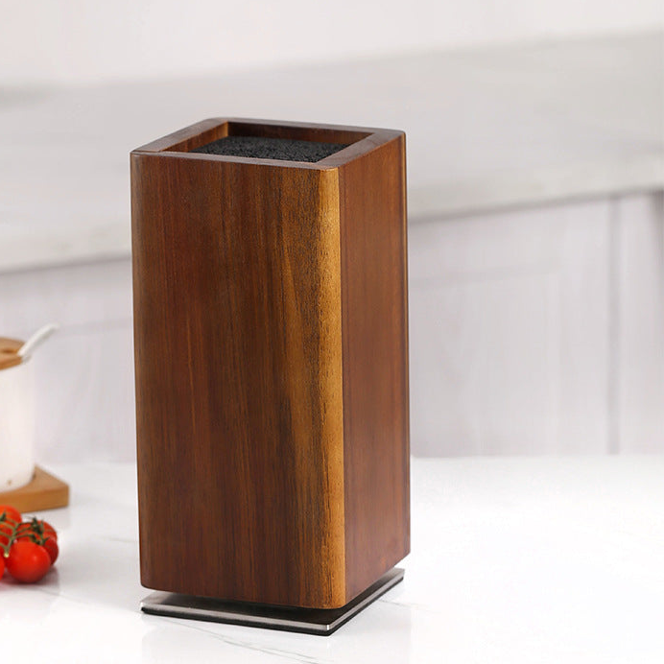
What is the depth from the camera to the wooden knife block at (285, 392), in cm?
177.8
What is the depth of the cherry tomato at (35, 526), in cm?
187.5
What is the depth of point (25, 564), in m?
1.854
